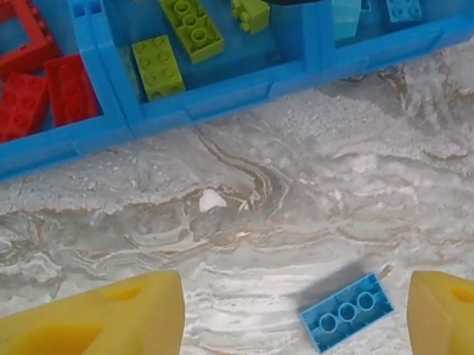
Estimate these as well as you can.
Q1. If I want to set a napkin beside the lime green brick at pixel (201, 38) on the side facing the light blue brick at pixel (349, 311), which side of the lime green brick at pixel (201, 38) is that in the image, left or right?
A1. Right

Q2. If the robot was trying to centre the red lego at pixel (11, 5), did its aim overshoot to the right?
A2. Yes

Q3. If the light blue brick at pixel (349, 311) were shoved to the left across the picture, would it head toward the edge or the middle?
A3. The middle

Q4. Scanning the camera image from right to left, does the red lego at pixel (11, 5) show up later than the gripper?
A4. Yes

